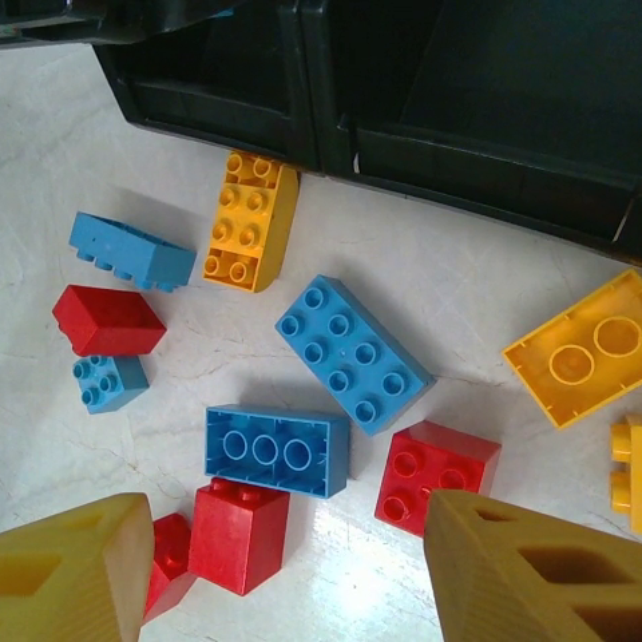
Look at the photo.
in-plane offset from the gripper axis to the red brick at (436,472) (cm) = 5.2 to the right, 5.1 down
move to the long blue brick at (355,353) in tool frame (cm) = 2.8 to the right, 3.1 down, 11.4 forward
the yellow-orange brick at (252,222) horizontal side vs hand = left
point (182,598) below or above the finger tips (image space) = below
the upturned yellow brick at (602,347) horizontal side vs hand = right
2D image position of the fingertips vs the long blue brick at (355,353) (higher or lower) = lower
